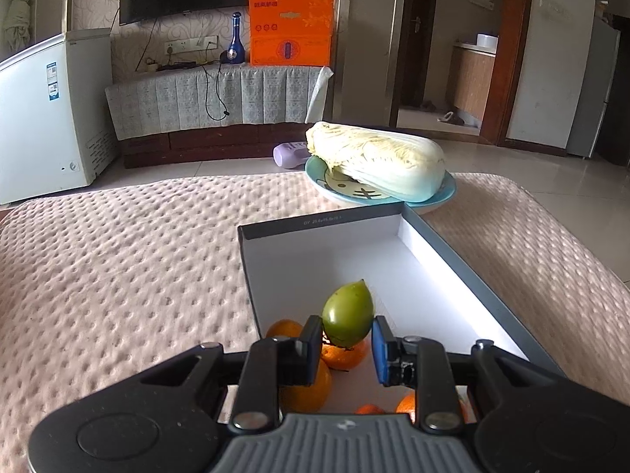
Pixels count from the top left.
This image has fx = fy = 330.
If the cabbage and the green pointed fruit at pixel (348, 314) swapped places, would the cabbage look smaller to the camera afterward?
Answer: no
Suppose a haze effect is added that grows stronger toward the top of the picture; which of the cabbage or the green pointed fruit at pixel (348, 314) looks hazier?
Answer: the cabbage
